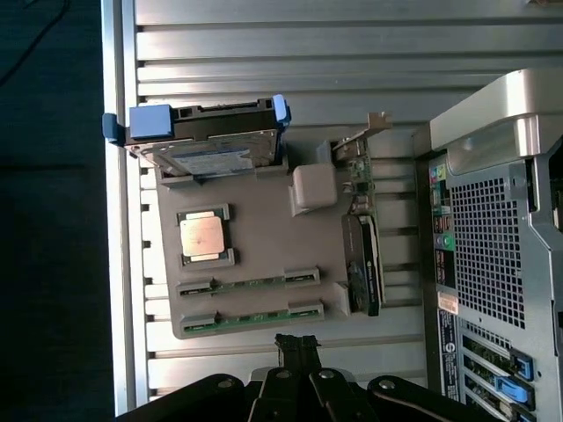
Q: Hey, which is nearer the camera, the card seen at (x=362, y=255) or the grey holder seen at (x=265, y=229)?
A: card
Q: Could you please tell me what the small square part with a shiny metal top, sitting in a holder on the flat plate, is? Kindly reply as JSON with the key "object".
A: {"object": "computer processor"}
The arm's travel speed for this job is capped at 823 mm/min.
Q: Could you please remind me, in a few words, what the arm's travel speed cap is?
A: 823 mm/min
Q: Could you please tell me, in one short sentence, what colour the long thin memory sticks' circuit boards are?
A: The memory sticks' circuit boards are green.
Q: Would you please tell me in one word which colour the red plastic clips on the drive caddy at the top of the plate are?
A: Blue
